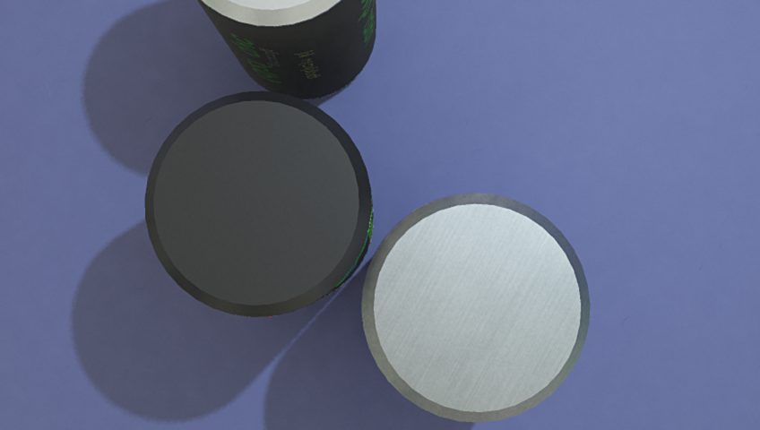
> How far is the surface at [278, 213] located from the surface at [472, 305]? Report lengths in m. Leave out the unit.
0.069
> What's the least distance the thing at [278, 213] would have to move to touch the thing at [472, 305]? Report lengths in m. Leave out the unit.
0.004
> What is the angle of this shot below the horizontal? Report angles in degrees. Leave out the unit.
86
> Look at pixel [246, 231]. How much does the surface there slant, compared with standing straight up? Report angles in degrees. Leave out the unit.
90
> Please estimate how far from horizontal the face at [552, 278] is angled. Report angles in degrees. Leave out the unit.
0
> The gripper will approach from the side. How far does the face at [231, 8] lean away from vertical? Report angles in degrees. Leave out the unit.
45
